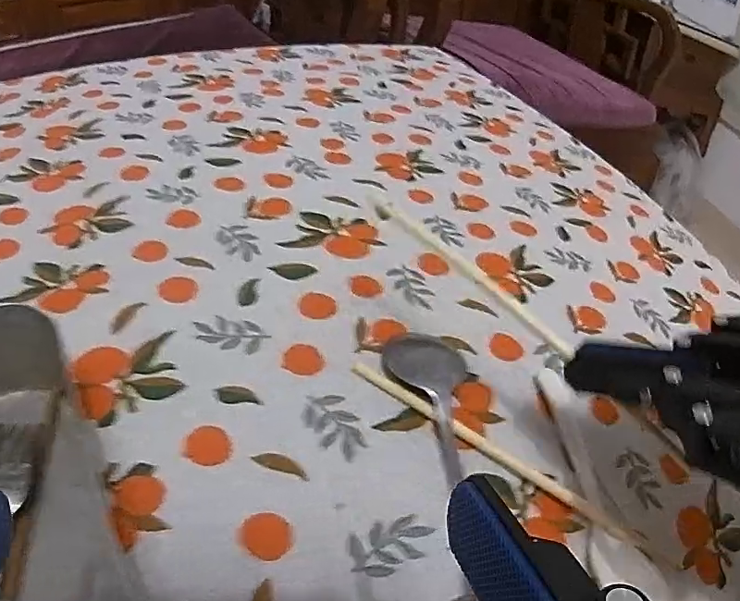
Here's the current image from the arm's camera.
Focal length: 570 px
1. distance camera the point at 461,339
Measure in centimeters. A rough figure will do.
roughly 31 centimeters
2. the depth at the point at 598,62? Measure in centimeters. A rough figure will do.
roughly 130 centimeters
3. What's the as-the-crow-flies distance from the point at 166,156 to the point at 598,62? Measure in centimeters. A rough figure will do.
roughly 127 centimeters
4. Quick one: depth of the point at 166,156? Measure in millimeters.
roughly 406 millimeters
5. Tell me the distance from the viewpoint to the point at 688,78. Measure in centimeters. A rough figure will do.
roughly 137 centimeters
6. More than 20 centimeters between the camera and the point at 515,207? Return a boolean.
true
